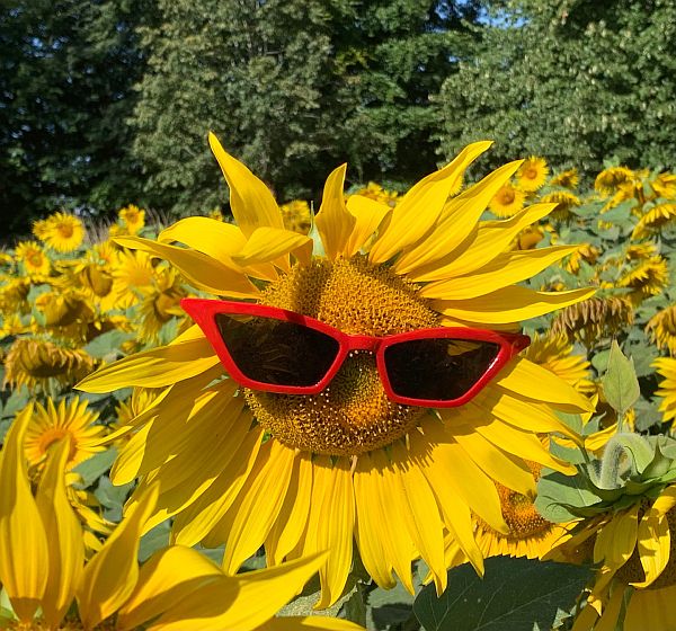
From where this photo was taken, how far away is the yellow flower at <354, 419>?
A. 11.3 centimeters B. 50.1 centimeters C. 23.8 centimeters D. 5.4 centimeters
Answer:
B
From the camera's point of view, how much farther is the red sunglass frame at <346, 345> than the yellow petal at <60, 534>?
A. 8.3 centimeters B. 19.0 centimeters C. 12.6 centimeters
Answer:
C
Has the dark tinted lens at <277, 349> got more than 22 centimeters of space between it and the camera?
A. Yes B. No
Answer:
A
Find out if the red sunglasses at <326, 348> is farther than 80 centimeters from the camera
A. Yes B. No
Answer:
B
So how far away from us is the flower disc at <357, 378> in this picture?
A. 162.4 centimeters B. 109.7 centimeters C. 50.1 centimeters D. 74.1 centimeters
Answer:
C
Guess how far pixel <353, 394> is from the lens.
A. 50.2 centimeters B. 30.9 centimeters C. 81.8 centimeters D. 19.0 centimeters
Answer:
A
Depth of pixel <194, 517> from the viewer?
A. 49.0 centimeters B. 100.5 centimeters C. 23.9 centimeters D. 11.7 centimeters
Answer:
A
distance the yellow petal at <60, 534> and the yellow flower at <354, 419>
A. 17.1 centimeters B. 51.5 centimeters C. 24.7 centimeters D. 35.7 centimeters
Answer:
A
